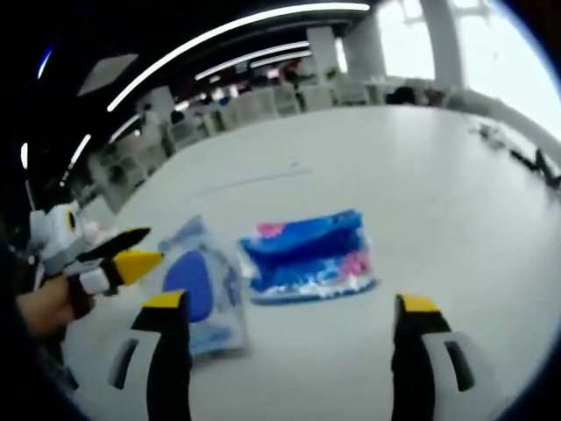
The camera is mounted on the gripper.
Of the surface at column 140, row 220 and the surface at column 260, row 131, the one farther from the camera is the surface at column 260, row 131.
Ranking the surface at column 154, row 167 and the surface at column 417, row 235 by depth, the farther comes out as the surface at column 154, row 167.
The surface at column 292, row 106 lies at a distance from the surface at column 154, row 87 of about 385 centimeters.
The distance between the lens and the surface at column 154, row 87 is 297 centimeters.
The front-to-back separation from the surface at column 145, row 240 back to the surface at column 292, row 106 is 224 centimeters.
